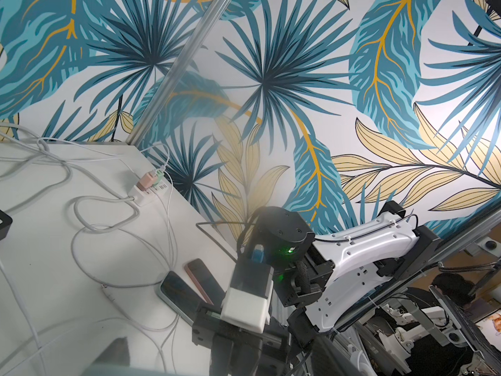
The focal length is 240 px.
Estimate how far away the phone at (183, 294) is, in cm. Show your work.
Actual size ≈ 6.4 cm
Edge pixels: (171, 308), (190, 287)
Apparent size = √((190 - 171)² + (308 - 287)²) = 28 px
Distance from the camera = focal length · actual size / apparent size = 240 · 6.4 / 28 = 54.9 cm
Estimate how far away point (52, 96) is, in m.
0.532
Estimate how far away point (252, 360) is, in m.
0.218
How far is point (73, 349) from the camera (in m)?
0.324
